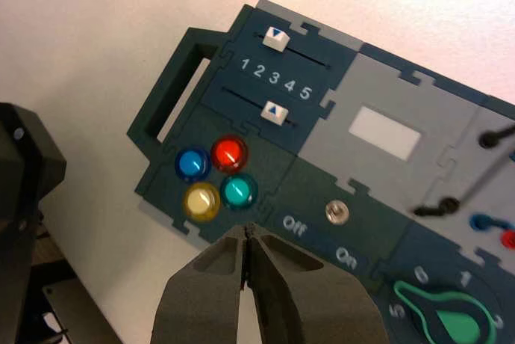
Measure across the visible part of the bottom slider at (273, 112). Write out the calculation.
True size ≈ 2.0 cm
Edges: (263, 107), (285, 118)
Apparent size = √((285 − 263)² + (118 − 107)²) = 25 px
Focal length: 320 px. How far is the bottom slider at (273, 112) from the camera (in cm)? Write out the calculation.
Distance from the camera = focal length × true size / apparent size = 320 × 2.0 / 25 = 25.6 cm
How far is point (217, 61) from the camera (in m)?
0.284
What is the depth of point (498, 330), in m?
0.217
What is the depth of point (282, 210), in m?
0.258
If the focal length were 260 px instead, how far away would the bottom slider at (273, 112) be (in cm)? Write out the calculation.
Distance from the camera = focal length × true size / apparent size = 260 × 2.0 / 25 = 20.8 cm
